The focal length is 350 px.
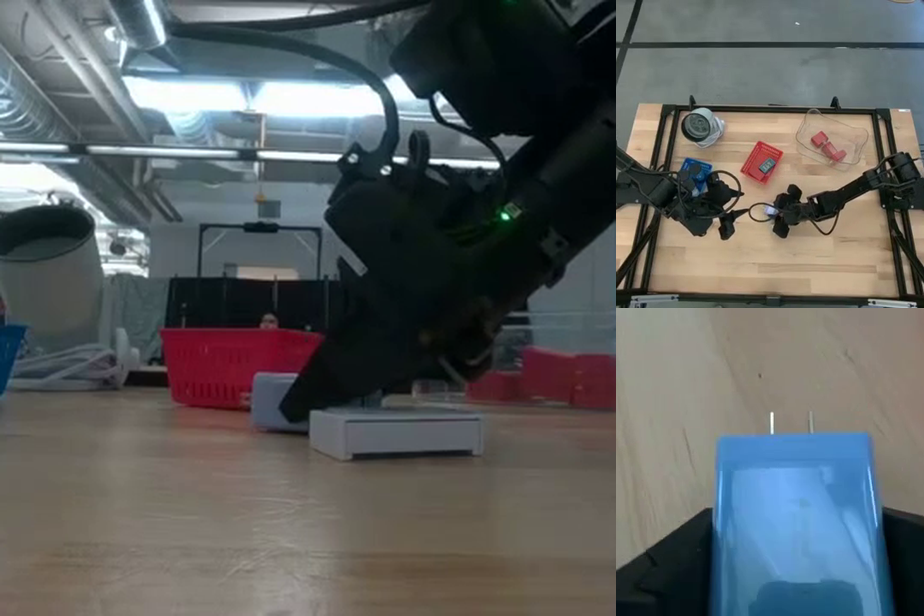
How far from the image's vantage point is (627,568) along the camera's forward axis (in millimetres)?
66

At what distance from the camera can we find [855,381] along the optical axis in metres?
0.142

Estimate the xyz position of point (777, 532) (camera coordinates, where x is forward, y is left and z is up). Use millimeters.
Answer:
(91, -2, -18)

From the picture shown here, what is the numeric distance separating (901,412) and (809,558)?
0.073 m

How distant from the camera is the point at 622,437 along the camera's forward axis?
142 millimetres

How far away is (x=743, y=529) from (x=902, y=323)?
119 mm

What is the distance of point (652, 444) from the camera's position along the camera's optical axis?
139 millimetres

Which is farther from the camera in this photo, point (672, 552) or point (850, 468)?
point (850, 468)

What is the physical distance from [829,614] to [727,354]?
118 millimetres

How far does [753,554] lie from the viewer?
0.089 m

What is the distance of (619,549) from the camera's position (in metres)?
0.120

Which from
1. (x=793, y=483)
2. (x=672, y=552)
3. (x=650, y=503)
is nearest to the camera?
(x=672, y=552)

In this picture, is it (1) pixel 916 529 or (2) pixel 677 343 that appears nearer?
(1) pixel 916 529

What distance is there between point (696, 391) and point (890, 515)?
0.096m

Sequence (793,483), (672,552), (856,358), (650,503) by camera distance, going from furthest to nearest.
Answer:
(856,358)
(650,503)
(793,483)
(672,552)

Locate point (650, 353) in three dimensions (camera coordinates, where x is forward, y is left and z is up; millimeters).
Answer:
(163, 57, 51)

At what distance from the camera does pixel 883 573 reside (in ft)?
0.283

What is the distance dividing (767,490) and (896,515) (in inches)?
1.34

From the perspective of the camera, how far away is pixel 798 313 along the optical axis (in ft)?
0.535

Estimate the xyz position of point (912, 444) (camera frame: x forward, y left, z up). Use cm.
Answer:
(12.6, -5.1, 0.6)

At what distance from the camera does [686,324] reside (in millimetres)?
169

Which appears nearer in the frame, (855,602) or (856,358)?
(855,602)

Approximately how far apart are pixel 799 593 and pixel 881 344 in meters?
0.112
